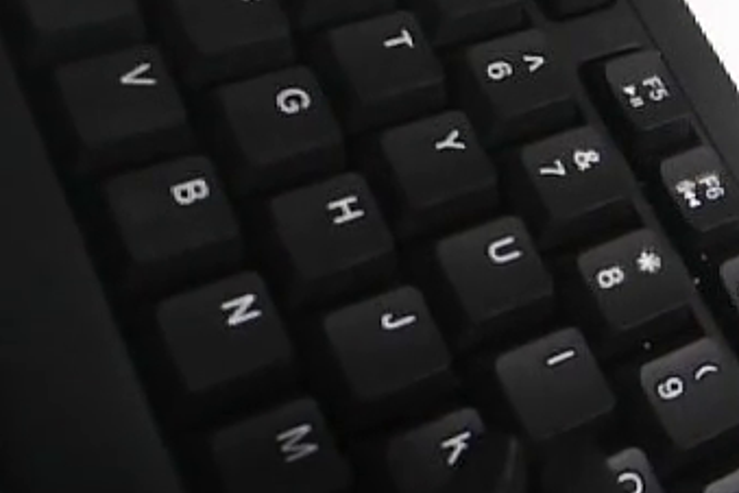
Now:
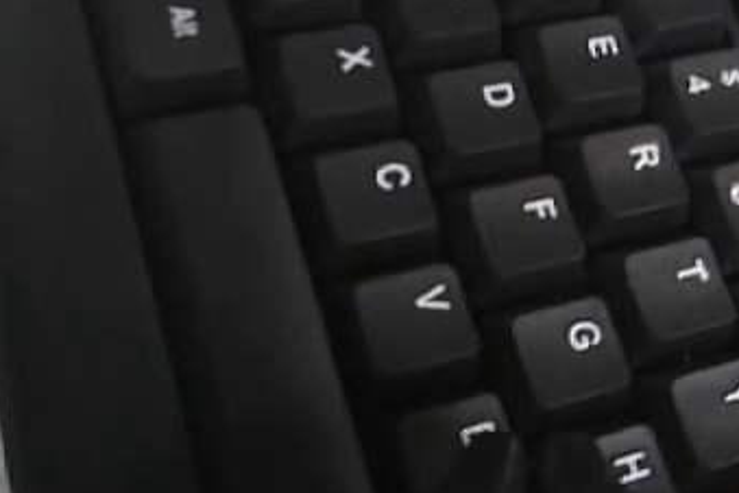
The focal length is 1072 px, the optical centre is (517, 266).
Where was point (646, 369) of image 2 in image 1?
[361, 131]
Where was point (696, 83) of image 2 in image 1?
out of view
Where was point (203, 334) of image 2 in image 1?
out of view
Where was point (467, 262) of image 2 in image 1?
[173, 46]
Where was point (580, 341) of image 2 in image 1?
[289, 104]
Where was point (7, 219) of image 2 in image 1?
out of view
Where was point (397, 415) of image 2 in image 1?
[107, 176]
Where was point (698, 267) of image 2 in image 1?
[403, 37]
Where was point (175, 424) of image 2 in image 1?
out of view
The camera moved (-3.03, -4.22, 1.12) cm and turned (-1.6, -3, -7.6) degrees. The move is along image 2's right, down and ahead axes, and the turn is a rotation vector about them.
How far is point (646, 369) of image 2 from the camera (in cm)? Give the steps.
Same point in image 1: (361, 131)
Lens distortion: small
With the camera's turn undone = (361, 131) rotated by (1.6, 3, 7.6) degrees = (438, 86)
Disparity in y = 86 − 369 = -283 px
Pixels from centre = 86 − 266 = -180 px
Depth = (focal length × move down − pixels from centre × move ahead) ÷ disparity = (1072 × (-4.22) − (-180) × 1.12) ÷ (-283) = (-4523.84 − (-201.6)) ÷ (-283) = -4322.24 ÷ (-283) = 15.3 cm
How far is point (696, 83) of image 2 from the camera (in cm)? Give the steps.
Same point in image 1: out of view, so can't triangulate
Depth by eye ≈ 16.8 cm
